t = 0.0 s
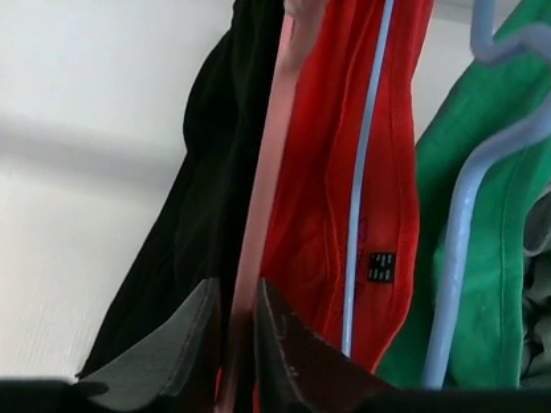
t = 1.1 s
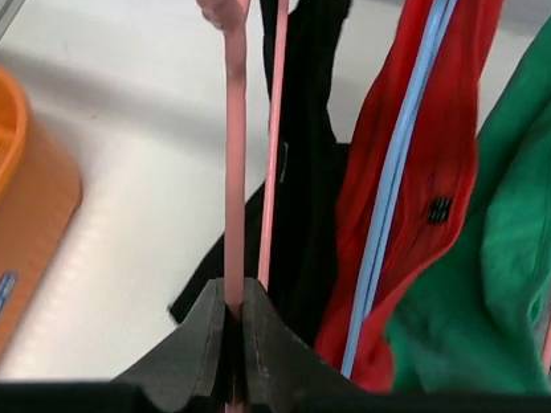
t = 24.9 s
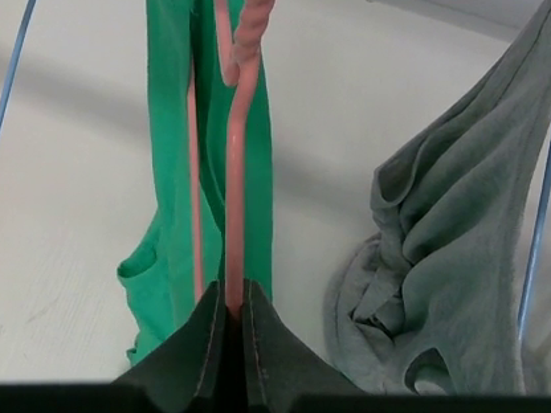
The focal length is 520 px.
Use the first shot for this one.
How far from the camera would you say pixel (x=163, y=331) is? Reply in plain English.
Estimated at 101 millimeters.

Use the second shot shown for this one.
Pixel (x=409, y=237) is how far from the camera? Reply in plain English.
325 millimeters or so.

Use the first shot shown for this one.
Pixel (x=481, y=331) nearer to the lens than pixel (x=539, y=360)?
yes

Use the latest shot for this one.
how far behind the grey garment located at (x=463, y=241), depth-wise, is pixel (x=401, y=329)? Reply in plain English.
Close to 174 millimeters.

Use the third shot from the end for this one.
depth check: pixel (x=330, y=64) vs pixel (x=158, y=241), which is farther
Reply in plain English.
Pixel (x=158, y=241) is the farther one.

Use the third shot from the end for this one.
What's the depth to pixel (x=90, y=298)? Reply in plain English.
476 millimeters.

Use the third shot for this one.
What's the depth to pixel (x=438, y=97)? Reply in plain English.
Its depth is about 590 millimeters.

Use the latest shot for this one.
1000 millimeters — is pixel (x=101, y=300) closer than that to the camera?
yes

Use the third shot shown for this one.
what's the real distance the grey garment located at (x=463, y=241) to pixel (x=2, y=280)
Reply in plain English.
Looks like 459 millimeters.

